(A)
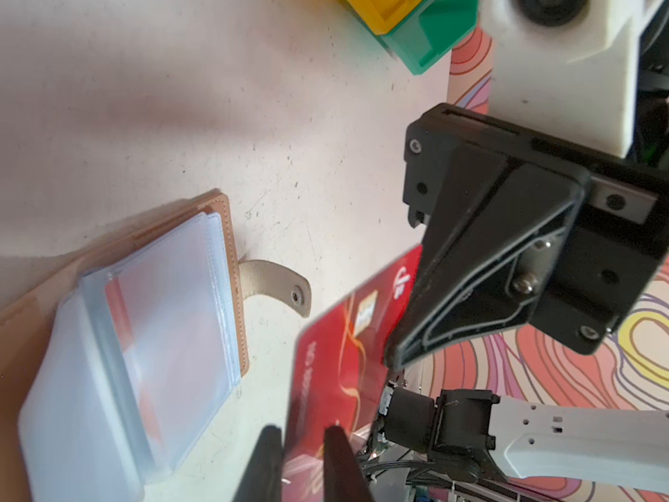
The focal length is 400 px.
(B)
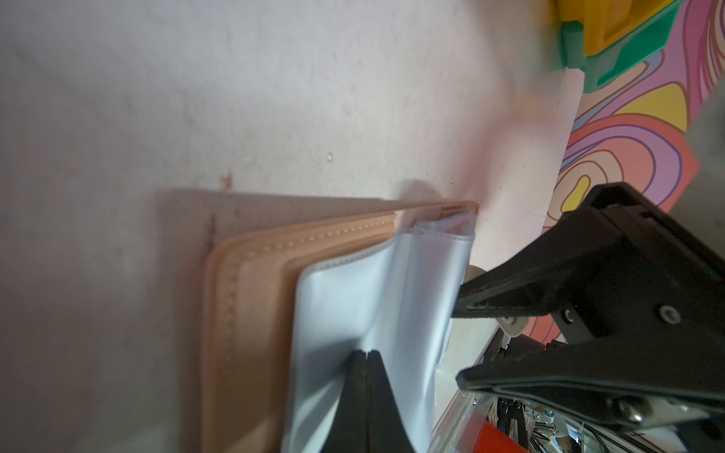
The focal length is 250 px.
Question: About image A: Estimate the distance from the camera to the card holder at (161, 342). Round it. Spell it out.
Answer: sixteen centimetres

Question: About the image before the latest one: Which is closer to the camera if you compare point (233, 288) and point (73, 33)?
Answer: point (73, 33)

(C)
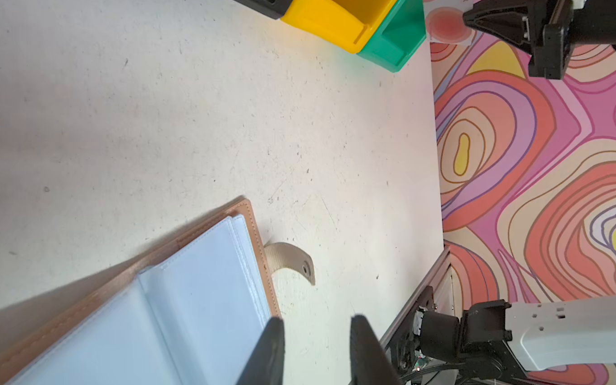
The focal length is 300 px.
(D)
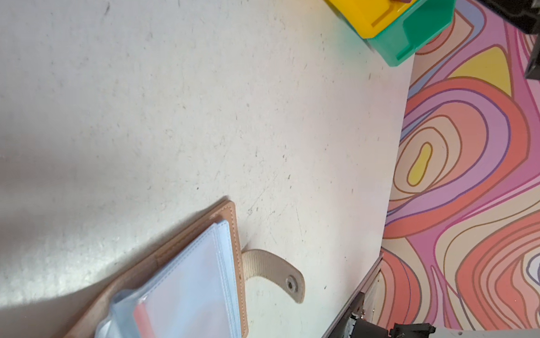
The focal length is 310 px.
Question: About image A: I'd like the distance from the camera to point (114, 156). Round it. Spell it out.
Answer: fourteen centimetres

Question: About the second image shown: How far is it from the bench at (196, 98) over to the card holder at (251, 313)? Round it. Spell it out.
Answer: four centimetres

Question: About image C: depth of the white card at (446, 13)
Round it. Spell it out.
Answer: thirty-two centimetres

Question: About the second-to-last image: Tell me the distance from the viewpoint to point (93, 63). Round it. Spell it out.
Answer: fourteen centimetres

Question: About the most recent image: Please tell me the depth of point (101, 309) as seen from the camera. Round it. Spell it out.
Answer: eleven centimetres

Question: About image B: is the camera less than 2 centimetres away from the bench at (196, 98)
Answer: no

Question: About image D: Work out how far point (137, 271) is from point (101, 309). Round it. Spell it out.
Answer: two centimetres

